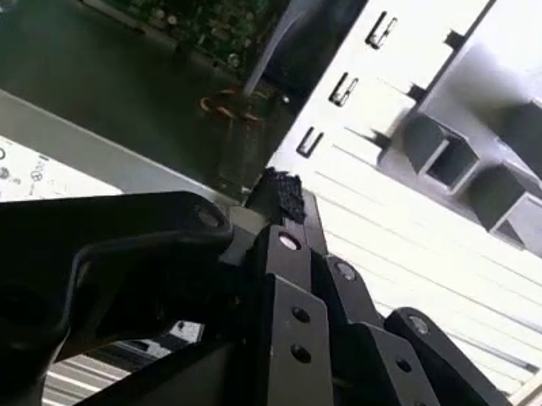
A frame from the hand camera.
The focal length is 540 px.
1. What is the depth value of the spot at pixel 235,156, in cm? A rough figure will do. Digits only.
25
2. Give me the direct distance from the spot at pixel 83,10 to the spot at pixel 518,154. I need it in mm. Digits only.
284
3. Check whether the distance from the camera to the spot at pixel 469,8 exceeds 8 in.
Yes
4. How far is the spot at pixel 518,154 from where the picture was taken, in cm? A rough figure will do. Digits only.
35
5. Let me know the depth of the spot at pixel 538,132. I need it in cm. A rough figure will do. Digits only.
34
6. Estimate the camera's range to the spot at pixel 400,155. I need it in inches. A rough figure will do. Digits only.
15
